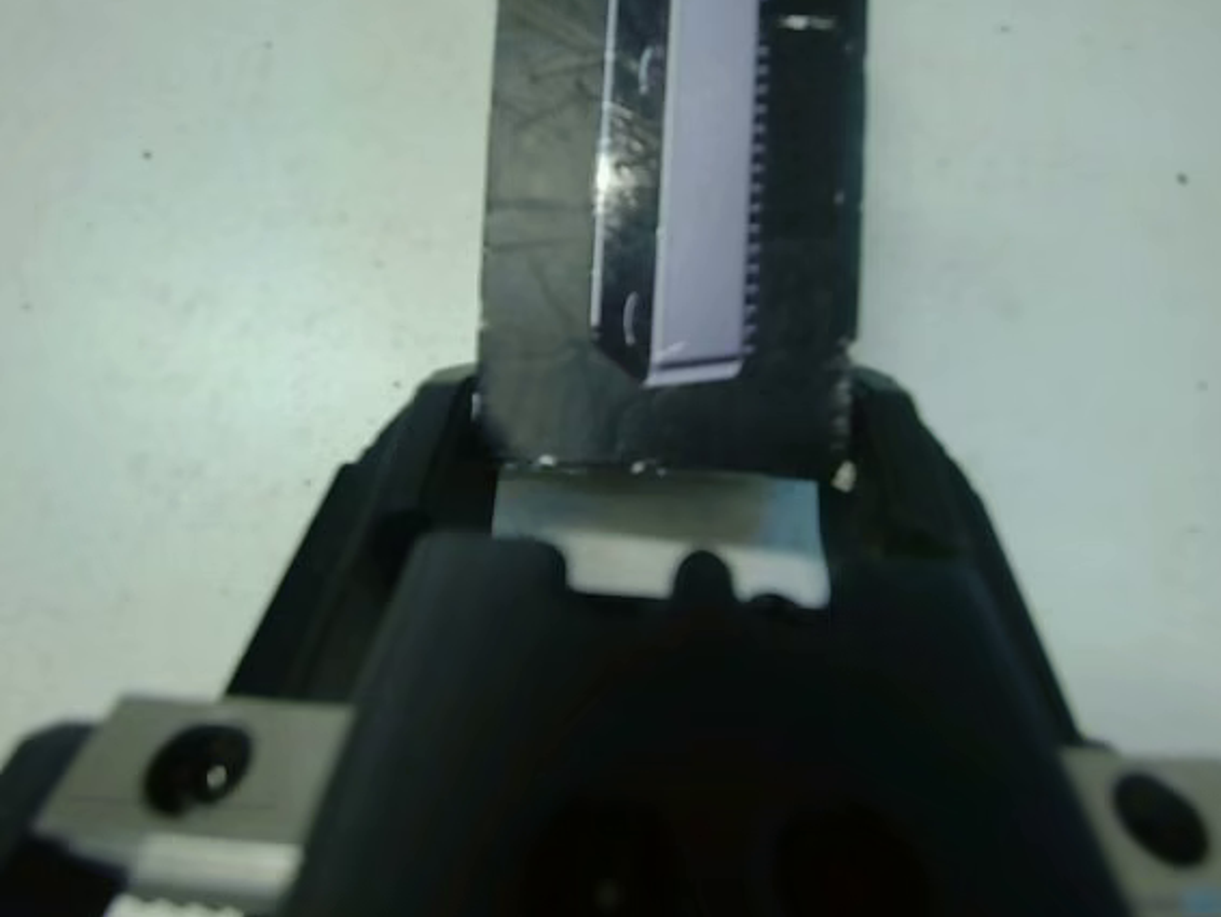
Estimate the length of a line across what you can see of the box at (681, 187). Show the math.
Actual size ≈ 5.6 cm
Endpoints: (489, 179), (860, 196)
Size in the image = √((860 - 489)² + (196 - 179)²) = 371 px
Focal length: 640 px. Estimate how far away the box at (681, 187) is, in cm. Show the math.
Distance from the camera = focal length · actual size / size in the image = 640 · 5.6 / 371 = 9.7 cm
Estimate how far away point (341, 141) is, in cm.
13.9
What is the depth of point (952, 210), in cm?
15.4
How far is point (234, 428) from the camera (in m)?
0.122
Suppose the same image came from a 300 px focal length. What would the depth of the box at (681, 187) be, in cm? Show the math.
Distance from the camera = focal length · actual size / size in the image = 300 · 5.6 / 371 = 4.5 cm
